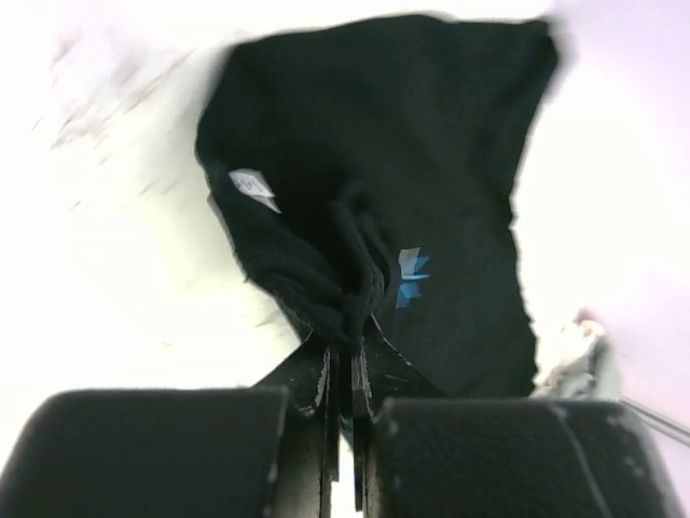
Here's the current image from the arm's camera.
Along the viewing direction, how far away is the surface at (299, 204)? Tell me briefly.

Depth: 26.7 centimetres.

How far is the surface at (450, 249) from me, looking through this camera? Tell me briefly.

41.6 centimetres or so.

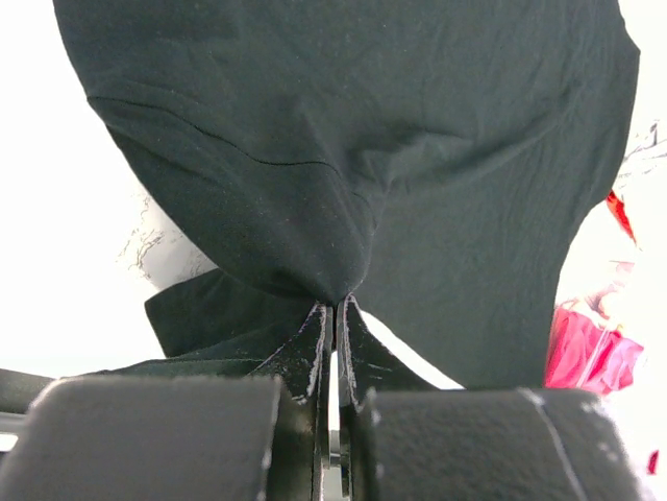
Along the viewing direction, how far away is the surface at (199, 294)? Tell me briefly.

Depth: 21.3 centimetres.

How far is the surface at (58, 277) from me, looking through this camera? Tell me briefly.

21.0 centimetres or so.

